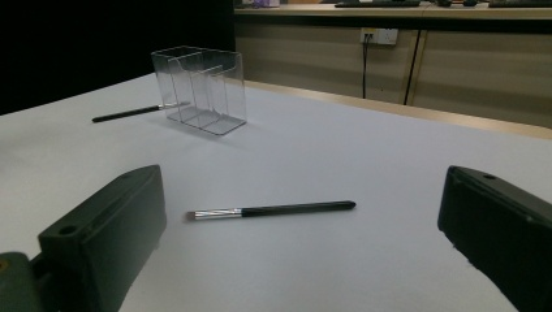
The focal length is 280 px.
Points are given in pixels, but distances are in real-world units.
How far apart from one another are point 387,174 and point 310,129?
0.134 m

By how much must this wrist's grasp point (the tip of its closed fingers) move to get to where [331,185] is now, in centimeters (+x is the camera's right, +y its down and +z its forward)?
(4.7, 2.3, 17.3)

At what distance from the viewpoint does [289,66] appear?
167.0 centimetres

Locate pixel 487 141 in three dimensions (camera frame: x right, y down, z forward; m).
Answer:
(0.264, -0.018, 0.350)

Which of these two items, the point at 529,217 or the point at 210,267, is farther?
the point at 210,267

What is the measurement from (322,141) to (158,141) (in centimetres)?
21.9

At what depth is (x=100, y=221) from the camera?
0.197ft

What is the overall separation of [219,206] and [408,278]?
0.539 ft

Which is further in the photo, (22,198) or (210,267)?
(22,198)

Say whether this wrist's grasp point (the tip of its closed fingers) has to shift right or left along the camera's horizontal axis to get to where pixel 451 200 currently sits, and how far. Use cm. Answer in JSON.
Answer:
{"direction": "right", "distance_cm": 4.4}

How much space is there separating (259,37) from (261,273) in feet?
5.483

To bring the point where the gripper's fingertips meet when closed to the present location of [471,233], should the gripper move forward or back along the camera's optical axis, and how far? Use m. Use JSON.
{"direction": "back", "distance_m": 0.035}

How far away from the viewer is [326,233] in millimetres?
230

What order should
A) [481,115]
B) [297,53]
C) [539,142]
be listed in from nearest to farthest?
[539,142] < [481,115] < [297,53]

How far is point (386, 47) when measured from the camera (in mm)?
1380

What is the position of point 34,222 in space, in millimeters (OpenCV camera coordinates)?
(-216, 60, 252)

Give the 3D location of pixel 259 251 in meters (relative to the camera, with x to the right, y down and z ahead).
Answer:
(-0.012, 0.073, 0.216)

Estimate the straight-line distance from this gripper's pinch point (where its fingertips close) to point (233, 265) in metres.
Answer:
0.126

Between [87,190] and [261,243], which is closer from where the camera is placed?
[261,243]

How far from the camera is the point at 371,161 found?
319mm

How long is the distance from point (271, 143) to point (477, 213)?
29.8 cm

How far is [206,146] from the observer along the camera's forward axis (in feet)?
1.197

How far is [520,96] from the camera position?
1.223 m

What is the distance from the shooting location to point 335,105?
18.56 inches

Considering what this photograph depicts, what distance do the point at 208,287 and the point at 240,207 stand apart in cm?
8.2

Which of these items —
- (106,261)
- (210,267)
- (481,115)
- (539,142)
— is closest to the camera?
(106,261)

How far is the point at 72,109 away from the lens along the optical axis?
0.495 meters
